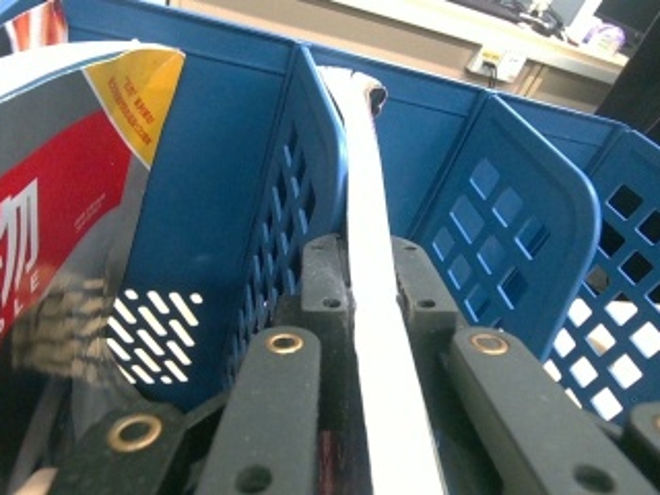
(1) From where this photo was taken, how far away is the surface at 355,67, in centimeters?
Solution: 17.2
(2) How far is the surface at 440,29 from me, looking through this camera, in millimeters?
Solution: 1369
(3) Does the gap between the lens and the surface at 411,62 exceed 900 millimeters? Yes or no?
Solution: Yes.
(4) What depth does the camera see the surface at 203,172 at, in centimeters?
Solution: 18.5
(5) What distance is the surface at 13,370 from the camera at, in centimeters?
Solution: 11.8
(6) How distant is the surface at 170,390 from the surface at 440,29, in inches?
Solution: 54.9
